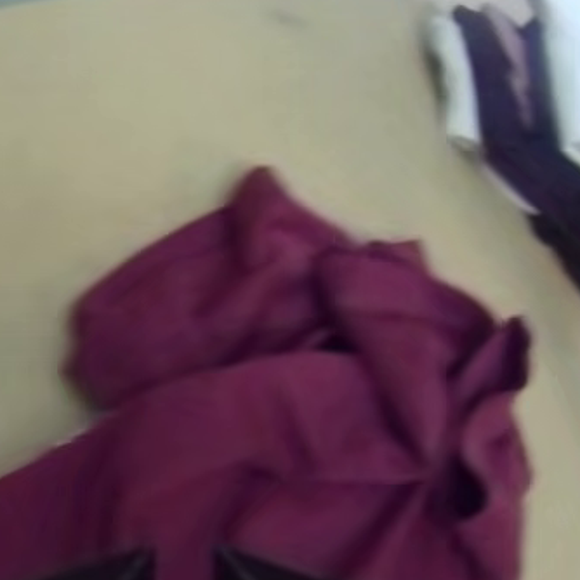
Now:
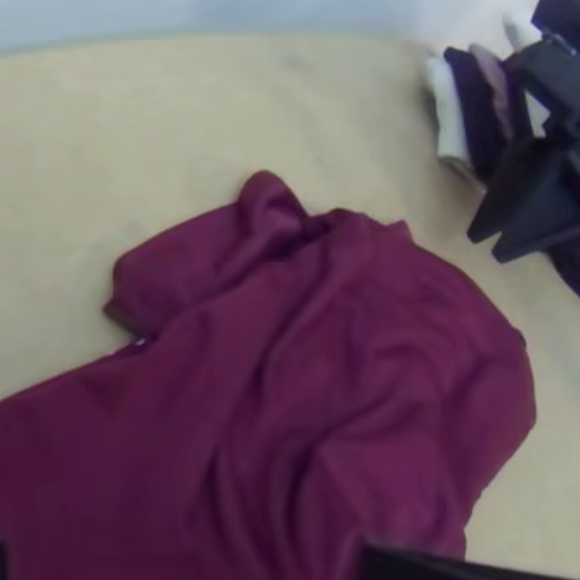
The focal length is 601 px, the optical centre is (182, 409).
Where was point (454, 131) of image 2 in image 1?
[466, 108]
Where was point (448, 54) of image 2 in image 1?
[458, 14]
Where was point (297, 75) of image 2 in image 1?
[292, 34]
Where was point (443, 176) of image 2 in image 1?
[453, 158]
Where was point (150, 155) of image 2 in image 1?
[115, 146]
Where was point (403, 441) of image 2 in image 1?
[415, 527]
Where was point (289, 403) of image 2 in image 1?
[289, 498]
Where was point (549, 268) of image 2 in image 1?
[554, 261]
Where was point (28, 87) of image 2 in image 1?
out of view
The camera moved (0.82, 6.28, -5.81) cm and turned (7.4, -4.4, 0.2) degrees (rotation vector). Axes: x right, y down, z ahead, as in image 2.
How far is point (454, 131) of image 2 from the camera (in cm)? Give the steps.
In image 1: (466, 108)
Lens distortion: too large to triangulate
Estimated depth ≈ 46.0 cm
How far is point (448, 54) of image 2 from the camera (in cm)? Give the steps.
In image 1: (458, 14)
Lens distortion: too large to triangulate
Estimated depth ≈ 49.1 cm
